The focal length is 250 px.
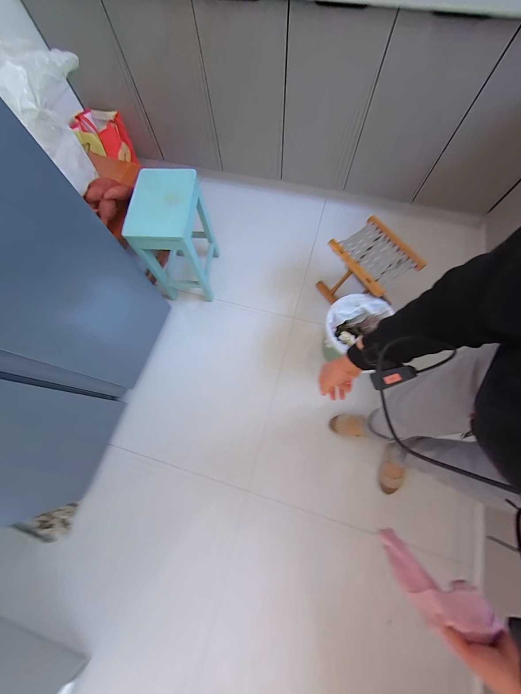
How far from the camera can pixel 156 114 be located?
142.3 centimetres

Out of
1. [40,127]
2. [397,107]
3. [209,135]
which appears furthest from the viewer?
[209,135]

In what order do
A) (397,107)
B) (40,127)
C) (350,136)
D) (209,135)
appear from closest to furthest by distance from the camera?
1. (40,127)
2. (397,107)
3. (350,136)
4. (209,135)

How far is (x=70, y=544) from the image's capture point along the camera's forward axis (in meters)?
1.172

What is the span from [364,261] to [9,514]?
1799 mm

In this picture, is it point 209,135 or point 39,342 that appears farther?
point 209,135

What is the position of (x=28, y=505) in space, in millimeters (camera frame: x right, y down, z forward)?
(-1008, 690, 1077)

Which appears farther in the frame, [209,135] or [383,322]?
[209,135]

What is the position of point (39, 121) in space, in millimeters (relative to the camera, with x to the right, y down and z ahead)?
(-803, -820, 902)

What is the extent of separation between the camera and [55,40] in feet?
3.953

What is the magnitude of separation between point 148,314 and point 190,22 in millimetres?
1280

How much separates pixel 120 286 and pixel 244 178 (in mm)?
1113

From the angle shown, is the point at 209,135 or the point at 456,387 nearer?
the point at 456,387

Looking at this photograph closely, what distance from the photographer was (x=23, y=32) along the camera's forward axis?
118.9cm

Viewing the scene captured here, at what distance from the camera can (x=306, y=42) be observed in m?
0.975

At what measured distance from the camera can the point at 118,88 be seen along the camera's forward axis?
1.332 metres

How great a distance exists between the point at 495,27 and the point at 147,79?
1463 mm

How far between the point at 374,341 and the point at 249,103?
1.508 m

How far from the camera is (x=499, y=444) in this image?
10.59 inches

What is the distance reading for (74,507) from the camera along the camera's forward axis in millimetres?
1050

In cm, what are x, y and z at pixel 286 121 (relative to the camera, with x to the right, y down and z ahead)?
(13.3, -116.5, 128.0)

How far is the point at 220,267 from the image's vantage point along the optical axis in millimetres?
1742

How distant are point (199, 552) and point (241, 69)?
2.444m
